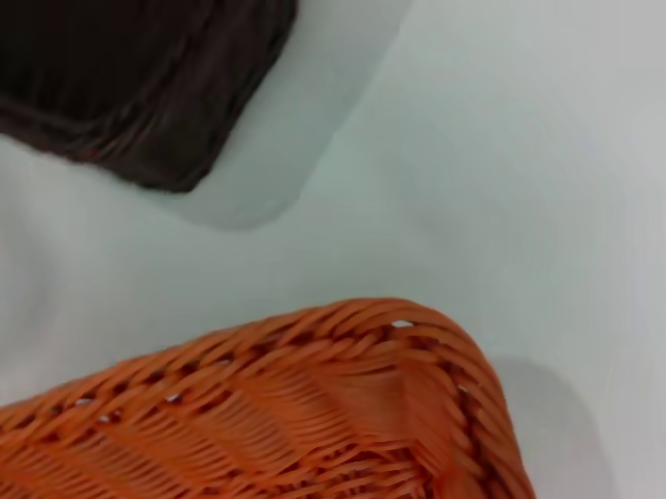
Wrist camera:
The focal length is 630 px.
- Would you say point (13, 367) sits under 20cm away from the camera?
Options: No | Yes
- No
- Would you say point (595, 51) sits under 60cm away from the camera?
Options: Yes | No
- Yes
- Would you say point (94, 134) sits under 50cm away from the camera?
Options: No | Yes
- Yes
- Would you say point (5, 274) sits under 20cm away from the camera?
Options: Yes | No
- No
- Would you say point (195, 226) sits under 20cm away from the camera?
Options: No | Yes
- No
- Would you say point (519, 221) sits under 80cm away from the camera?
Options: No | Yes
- Yes
